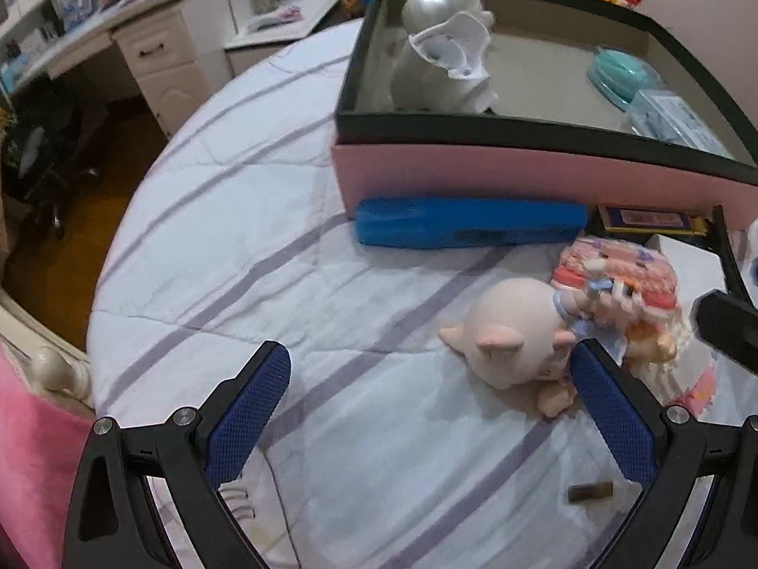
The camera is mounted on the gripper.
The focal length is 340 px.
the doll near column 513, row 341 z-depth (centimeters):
10
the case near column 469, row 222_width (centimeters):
2
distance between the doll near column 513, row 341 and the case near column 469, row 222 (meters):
0.06
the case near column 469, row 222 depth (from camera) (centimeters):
14
